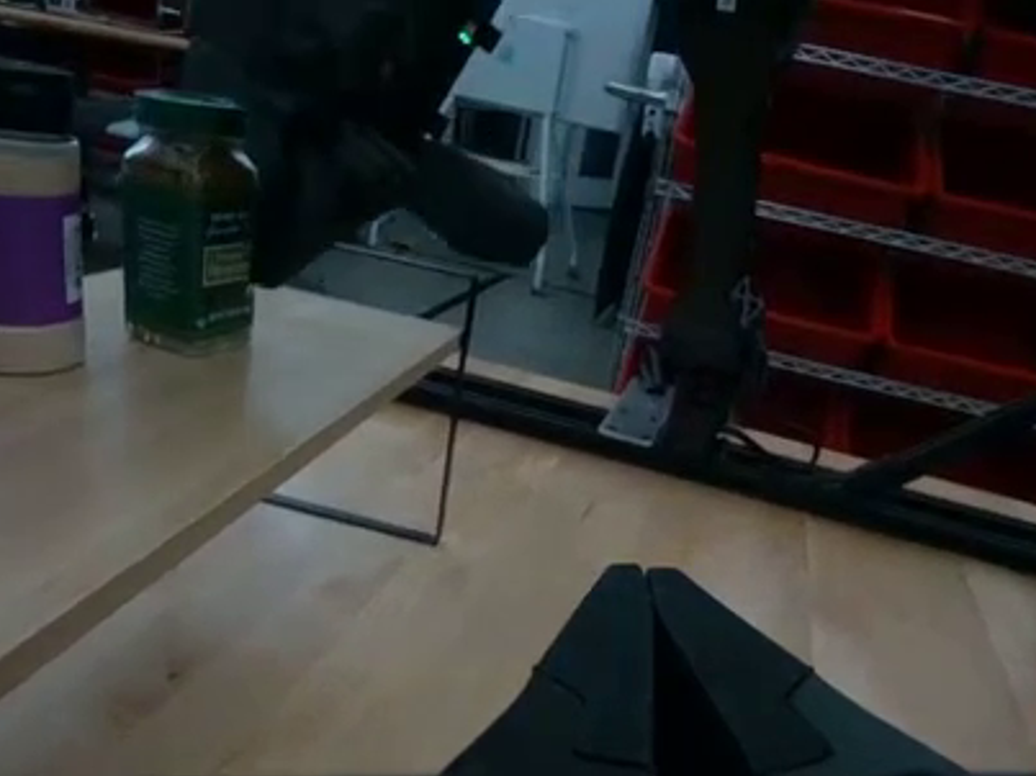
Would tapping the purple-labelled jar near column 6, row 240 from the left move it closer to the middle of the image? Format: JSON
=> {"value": "yes"}
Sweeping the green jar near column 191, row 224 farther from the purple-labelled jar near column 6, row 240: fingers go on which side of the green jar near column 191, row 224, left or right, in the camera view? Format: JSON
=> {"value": "left"}
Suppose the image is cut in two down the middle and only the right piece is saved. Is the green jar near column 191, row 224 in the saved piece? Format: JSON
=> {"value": "no"}
